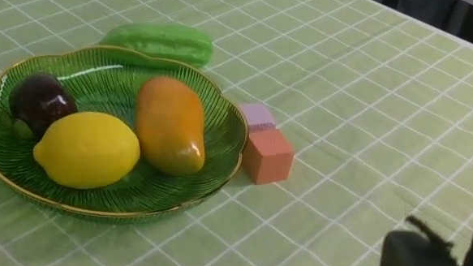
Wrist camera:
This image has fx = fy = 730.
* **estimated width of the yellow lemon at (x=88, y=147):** 7.2cm
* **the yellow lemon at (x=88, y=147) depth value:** 58.2cm
